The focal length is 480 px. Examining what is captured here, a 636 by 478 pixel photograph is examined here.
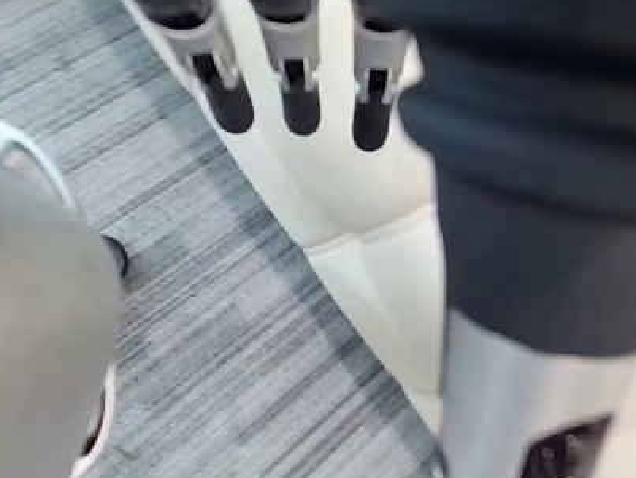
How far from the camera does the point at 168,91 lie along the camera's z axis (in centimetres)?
56.2

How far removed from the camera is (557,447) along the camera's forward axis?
0.191 ft

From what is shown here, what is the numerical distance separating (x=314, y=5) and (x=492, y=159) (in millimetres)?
83

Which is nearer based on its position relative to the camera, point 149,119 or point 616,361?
point 616,361

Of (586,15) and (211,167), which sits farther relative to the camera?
(211,167)

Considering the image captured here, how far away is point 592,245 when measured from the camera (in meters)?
0.047

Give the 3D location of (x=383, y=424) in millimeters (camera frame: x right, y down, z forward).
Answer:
(82, 235, 591)

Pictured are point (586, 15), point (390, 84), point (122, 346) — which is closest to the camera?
point (586, 15)

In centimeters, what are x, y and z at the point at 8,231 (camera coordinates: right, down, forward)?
(-8.4, -0.2, 13.9)

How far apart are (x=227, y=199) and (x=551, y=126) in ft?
1.766

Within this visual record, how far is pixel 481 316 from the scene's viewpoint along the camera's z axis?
2.23 inches

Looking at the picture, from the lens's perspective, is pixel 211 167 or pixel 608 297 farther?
pixel 211 167

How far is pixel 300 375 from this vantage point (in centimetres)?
57.1

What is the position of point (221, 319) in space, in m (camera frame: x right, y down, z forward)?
(-0.110, 0.093, 0.555)

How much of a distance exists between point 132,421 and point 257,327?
0.532ft

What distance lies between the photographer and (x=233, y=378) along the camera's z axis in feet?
1.810

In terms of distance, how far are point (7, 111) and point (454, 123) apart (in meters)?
0.593

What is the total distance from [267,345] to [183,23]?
0.495 meters

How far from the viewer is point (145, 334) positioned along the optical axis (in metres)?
0.533

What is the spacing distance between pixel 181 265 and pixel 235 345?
109 mm

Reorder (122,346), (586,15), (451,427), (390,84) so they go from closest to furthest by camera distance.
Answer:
1. (586,15)
2. (451,427)
3. (390,84)
4. (122,346)

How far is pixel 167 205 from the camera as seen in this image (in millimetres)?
551

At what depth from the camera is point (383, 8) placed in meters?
0.055
